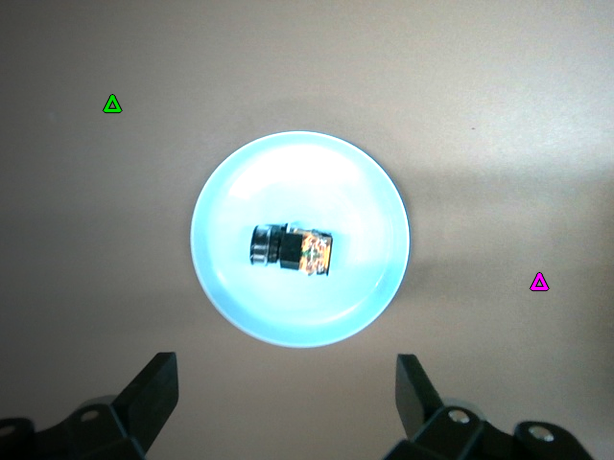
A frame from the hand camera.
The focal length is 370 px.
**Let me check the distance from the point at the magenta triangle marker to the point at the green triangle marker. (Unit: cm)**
40.8 centimetres

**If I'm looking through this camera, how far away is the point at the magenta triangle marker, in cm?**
32.7 centimetres

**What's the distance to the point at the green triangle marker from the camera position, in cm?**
32.4 centimetres

